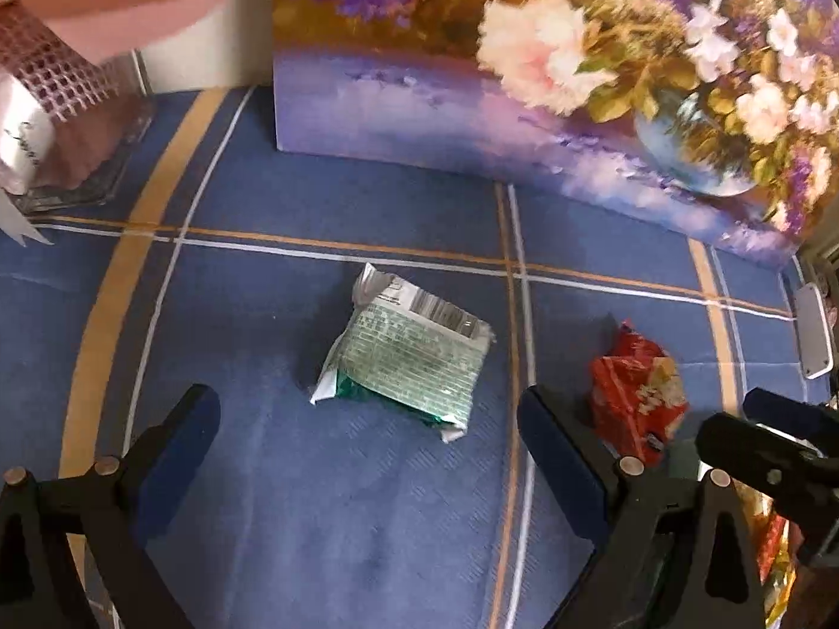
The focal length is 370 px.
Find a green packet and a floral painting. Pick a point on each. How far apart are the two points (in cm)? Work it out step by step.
Green packet: at (412, 350), depth ~ 15.1 cm
Floral painting: at (635, 45), depth ~ 13.6 cm
Offset in the image plane ~ 21.6 cm
Depth offset = 15.1 - 13.6 = 1.5 cm
Total distance = sqrt(offset in the image plane**2 + depth offset**2) = sqrt(21.6**2 + 1.5**2) = 21.7 cm
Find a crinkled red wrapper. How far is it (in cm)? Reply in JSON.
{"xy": [638, 404], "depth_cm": 12.6}
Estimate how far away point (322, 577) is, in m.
0.126
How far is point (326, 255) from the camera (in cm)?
20.0
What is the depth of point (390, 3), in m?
0.149
